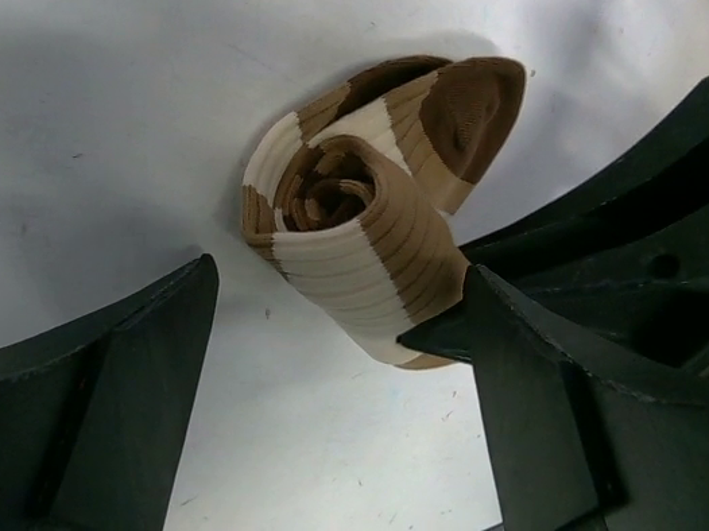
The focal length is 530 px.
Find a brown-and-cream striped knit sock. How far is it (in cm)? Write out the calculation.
Position in the image: (352, 179)
Endpoints: (331, 315), (406, 58)
Span in the image = √((406 - 331)² + (315 - 58)²) = 268 px
True span ≈ 8.3 cm
Depth = focal length × true span / span in the image = 530 × 8.3 / 268 = 16.4 cm
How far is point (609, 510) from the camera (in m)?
0.067
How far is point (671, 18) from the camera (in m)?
0.270
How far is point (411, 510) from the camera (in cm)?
29.7
